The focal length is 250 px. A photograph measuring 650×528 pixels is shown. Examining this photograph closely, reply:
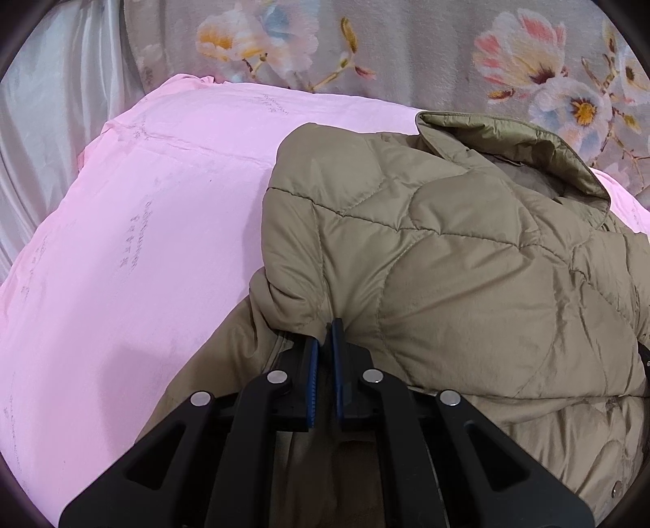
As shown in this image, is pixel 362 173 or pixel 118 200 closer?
pixel 362 173

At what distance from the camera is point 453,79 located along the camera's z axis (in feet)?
0.963

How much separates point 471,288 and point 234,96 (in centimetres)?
41.8

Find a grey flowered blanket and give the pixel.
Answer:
(406, 53)

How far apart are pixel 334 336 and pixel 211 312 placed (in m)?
0.082

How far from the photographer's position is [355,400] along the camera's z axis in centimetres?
6.8

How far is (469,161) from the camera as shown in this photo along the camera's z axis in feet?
0.647

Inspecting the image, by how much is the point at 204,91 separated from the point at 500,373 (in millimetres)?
530

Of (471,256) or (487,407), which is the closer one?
(487,407)

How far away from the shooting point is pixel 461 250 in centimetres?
13.5

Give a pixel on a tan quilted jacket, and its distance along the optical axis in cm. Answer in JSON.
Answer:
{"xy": [447, 252], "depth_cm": 13.6}

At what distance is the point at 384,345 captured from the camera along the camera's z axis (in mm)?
117

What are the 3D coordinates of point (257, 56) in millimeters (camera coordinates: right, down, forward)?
(-131, -404, 342)

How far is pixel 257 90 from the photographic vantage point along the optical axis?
13.97 inches

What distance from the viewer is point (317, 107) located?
13.07 inches

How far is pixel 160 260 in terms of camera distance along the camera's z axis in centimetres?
16.4

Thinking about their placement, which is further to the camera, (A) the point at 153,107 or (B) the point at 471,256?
(A) the point at 153,107

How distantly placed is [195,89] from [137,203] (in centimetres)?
31.9

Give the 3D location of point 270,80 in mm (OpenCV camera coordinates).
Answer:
(-108, -369, 388)

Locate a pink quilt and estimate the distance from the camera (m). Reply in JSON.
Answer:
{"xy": [141, 243], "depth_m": 0.175}
